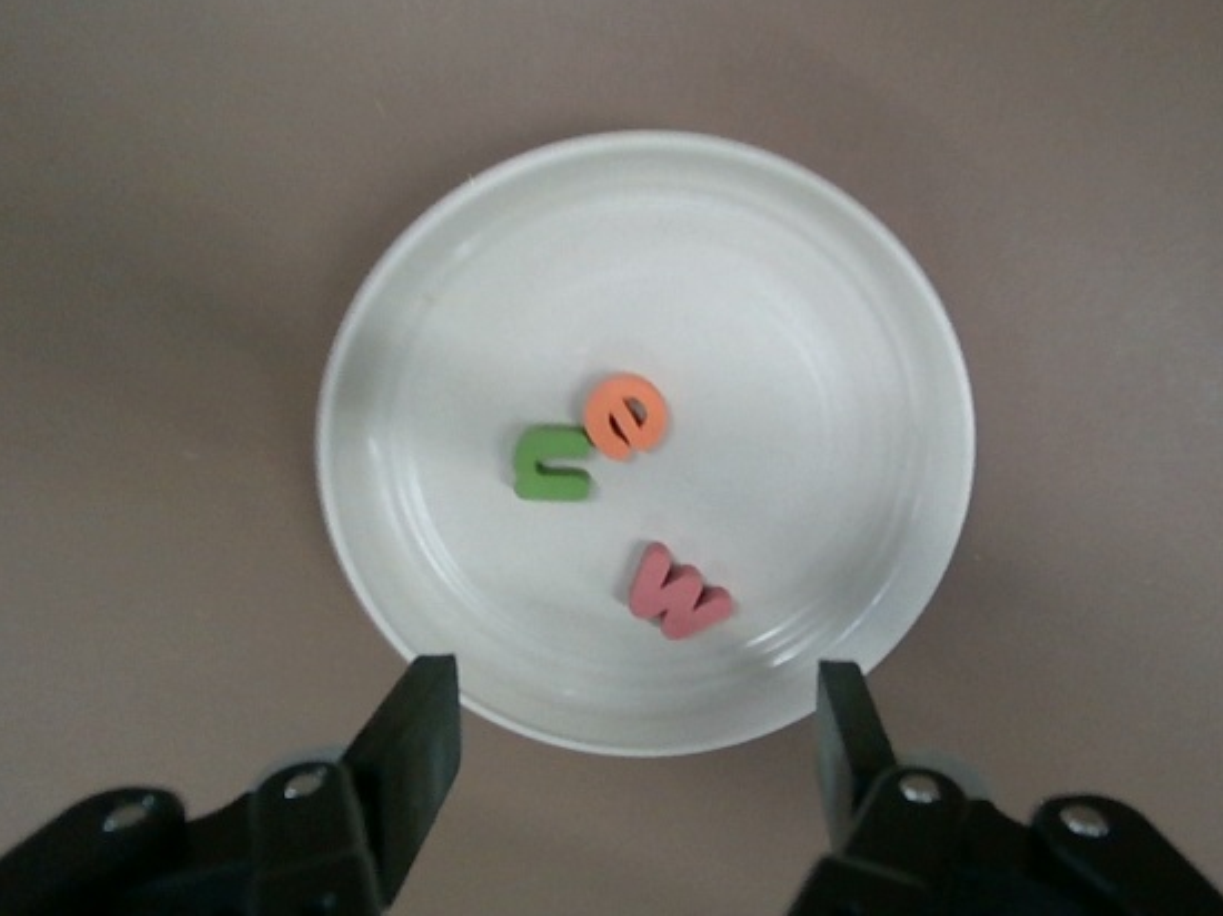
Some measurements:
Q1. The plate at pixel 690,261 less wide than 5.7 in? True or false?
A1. false

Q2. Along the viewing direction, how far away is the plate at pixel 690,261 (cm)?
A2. about 26.6 cm

